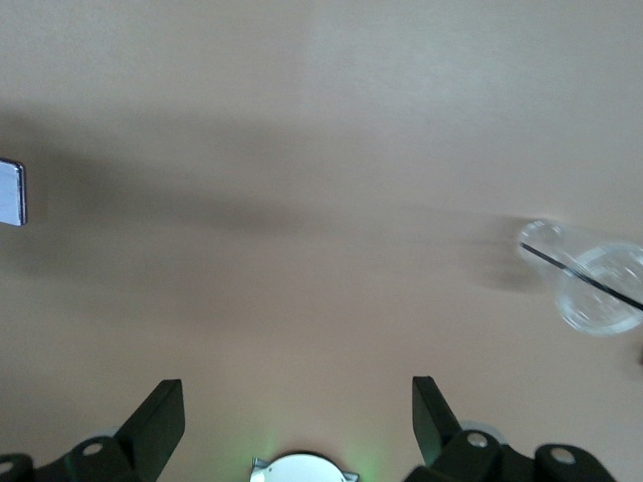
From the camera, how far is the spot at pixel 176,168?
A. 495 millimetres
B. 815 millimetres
A
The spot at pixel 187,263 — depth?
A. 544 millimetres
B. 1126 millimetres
A
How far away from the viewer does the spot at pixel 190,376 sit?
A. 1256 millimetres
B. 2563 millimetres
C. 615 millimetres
C
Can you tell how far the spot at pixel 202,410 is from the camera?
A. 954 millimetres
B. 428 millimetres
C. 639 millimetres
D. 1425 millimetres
C
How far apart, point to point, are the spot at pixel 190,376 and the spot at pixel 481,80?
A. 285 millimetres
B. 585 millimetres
B
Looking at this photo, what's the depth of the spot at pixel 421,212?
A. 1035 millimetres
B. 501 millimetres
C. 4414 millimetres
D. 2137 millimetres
B
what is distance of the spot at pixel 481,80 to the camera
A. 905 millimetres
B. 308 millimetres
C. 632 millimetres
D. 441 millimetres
D
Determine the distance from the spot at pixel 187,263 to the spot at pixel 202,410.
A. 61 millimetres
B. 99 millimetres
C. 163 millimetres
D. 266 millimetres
D
